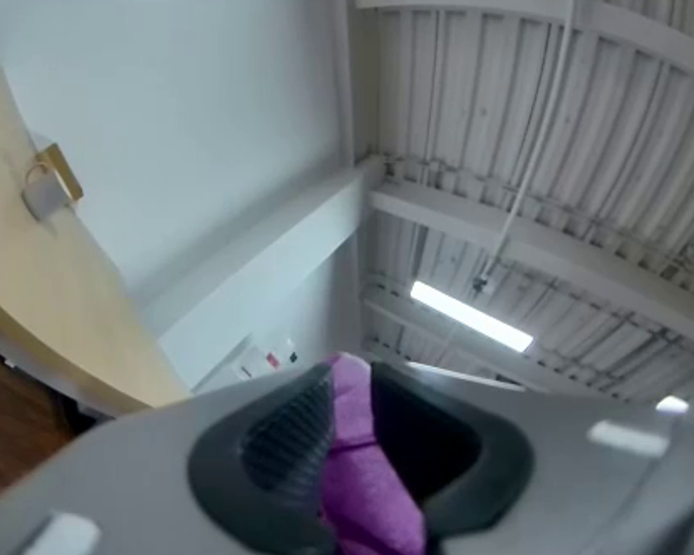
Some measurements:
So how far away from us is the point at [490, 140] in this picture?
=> ~1.49 metres
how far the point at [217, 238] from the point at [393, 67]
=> ~1.74 metres
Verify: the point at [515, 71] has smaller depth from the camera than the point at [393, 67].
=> Yep
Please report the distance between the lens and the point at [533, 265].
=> ~1.65 metres
